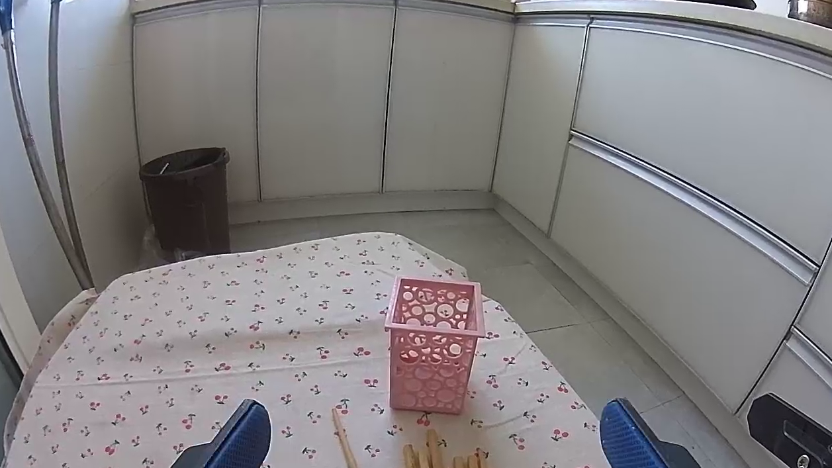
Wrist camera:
Swinging the camera to the left, is the dark bin at <187, 200> lost from view later or earlier than the middle of the current shot?
A. later
B. earlier
A.
Which way should the dark bin at <187, 200> slide to get closer to the centre of the photo, left or right?
A. left
B. right
B.
